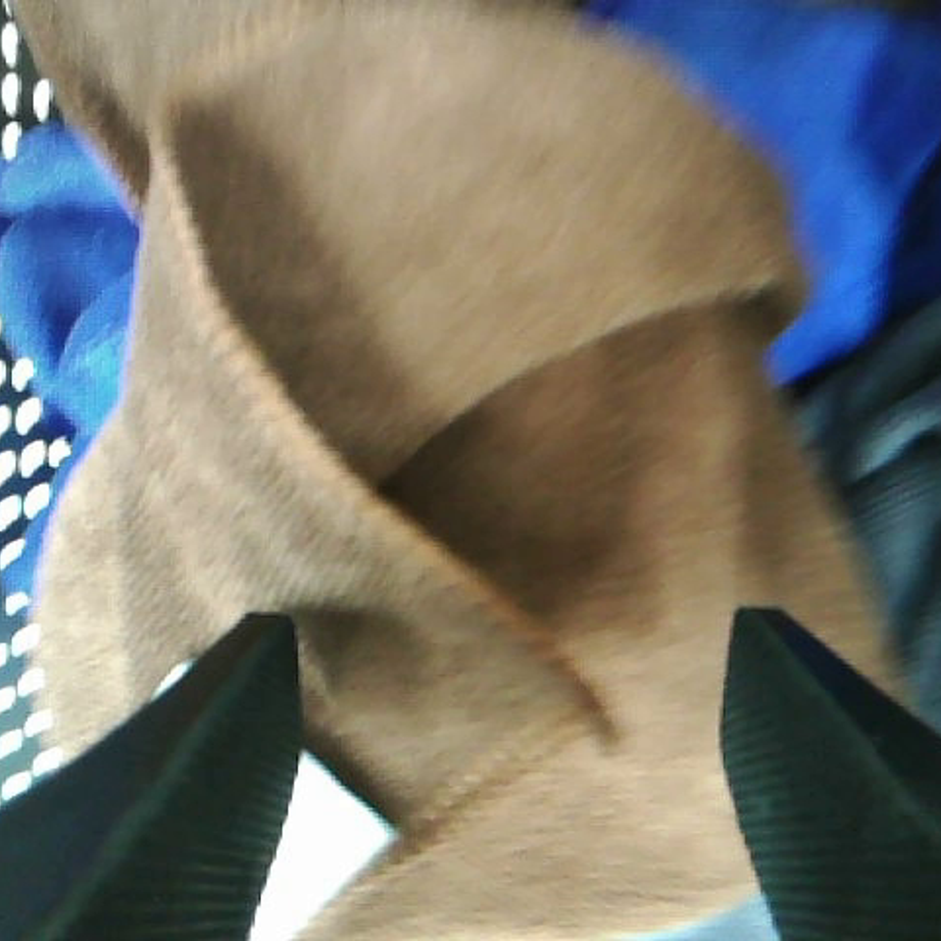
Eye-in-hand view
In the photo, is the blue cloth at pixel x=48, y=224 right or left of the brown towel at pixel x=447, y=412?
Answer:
Left
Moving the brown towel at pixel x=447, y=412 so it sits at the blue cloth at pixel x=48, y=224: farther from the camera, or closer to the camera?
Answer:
Farther
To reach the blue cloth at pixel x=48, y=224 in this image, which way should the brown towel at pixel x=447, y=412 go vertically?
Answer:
Up
